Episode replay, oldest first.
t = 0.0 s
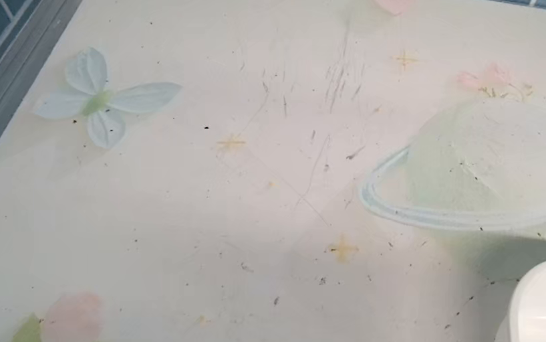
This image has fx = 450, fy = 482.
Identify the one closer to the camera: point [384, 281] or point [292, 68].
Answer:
Point [384, 281], it seems.
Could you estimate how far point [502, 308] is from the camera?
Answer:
I'd estimate 12.2 inches.
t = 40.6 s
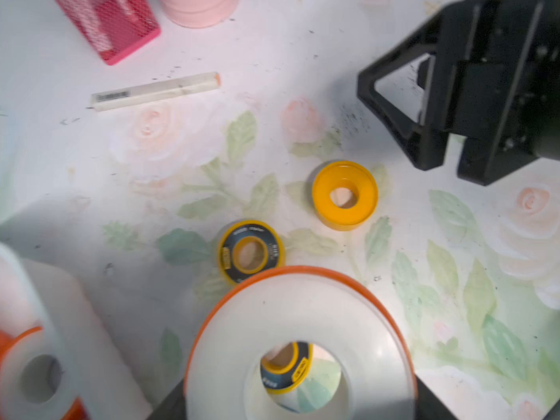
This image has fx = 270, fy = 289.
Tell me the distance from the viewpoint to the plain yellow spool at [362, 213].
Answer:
8.7 inches from the camera.
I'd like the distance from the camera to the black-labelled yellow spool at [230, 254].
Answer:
I'd estimate 8.6 inches.
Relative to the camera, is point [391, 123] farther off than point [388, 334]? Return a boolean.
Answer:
True
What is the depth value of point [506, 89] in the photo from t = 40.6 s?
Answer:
The depth is 3.7 inches.
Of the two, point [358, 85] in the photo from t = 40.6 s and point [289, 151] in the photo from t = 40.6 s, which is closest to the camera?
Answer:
Point [358, 85] in the photo from t = 40.6 s, it seems.
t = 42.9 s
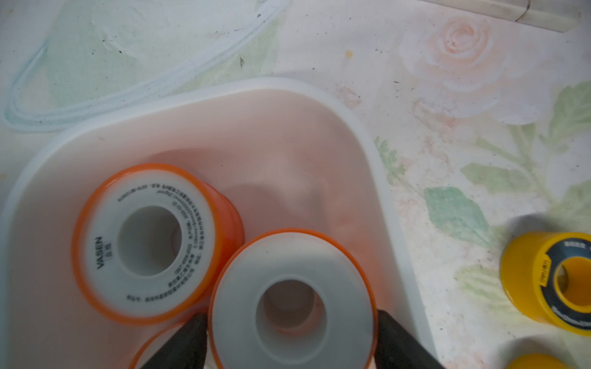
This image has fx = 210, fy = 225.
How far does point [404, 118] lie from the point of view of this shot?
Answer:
Point [404, 118] sits about 6.0 inches away.
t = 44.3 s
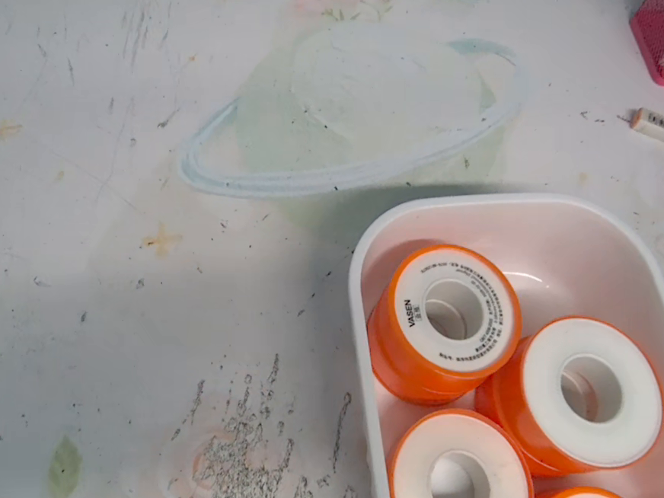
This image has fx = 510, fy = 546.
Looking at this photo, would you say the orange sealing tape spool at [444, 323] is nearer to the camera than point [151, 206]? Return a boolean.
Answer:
True
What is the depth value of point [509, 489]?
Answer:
The camera is 10.0 inches from point [509, 489].
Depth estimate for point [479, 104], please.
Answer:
About 15.6 inches from the camera.
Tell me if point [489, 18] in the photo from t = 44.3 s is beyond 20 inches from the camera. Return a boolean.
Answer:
False
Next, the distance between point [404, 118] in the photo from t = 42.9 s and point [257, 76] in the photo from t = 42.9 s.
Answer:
Looks like 4.6 inches.
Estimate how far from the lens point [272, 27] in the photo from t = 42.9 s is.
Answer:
6.6 inches or so.
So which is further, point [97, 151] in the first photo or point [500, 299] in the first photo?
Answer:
Point [97, 151] in the first photo is further.
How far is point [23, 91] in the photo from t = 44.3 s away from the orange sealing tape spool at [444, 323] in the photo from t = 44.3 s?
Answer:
~12.9 inches
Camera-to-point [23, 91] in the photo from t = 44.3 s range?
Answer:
Roughly 14.3 inches.
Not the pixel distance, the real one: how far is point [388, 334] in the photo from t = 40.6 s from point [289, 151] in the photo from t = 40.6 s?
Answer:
Looks like 8.2 inches.
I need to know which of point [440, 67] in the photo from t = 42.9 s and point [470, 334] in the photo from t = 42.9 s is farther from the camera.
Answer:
Point [440, 67] in the photo from t = 42.9 s is deeper.
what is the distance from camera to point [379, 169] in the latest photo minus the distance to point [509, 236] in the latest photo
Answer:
2.0 inches farther.
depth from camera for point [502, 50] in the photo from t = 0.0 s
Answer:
The depth is 18.1 inches.
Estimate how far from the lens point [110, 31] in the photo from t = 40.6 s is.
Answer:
The camera is 11.3 inches from point [110, 31] in the photo from t = 40.6 s.
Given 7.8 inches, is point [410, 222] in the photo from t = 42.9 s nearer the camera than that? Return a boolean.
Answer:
True
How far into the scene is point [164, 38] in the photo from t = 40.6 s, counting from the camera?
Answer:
Estimated at 12.2 inches.
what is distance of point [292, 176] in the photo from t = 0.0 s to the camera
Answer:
15.7 inches.
